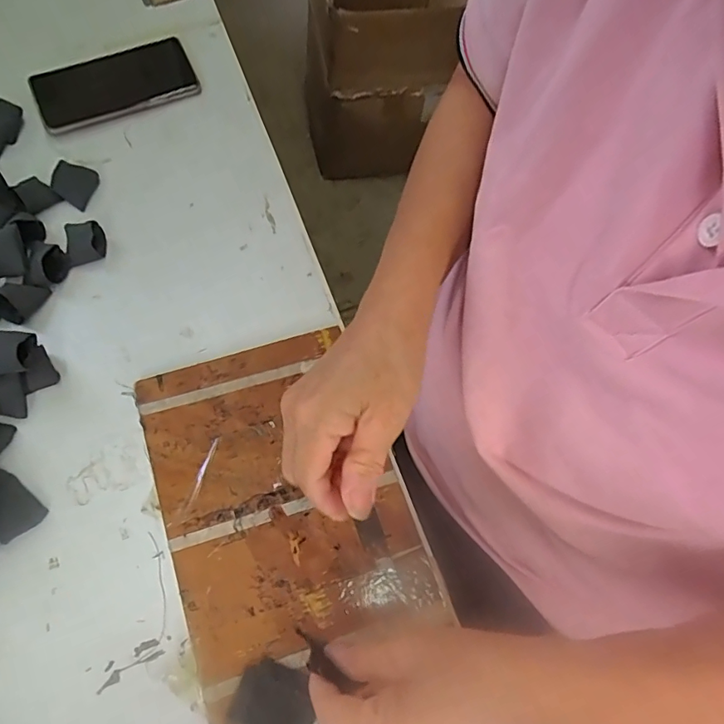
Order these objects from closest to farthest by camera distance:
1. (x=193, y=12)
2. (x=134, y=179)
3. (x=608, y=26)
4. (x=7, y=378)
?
(x=608, y=26) < (x=7, y=378) < (x=134, y=179) < (x=193, y=12)

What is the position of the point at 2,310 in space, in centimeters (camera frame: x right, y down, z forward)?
(-30.7, -4.4, 38.0)

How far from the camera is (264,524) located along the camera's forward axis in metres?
0.349

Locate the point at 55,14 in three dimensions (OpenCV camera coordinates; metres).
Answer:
(-0.482, -0.539, 0.750)

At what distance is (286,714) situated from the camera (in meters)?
0.302

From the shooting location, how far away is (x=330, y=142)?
130.2 centimetres

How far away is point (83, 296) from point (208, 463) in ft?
0.642

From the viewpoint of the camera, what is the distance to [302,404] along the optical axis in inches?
9.79

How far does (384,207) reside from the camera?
4.566ft

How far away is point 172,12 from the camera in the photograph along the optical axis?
55.9 cm

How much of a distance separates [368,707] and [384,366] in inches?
6.57

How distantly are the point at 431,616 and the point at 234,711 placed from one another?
14.8cm

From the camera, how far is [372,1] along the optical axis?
4.195ft

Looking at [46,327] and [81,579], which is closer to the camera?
[81,579]

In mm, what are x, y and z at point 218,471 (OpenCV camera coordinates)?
(-111, 85, 359)

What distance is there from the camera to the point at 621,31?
217 millimetres

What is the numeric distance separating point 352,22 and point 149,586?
1.183 metres

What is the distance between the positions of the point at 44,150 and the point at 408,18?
0.952m

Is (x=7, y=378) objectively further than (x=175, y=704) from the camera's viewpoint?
Yes

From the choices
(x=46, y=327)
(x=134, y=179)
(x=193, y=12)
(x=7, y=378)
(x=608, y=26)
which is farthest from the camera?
(x=193, y=12)

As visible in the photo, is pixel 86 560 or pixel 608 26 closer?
pixel 608 26

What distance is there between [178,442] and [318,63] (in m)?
1.140

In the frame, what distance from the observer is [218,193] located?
1.585 feet
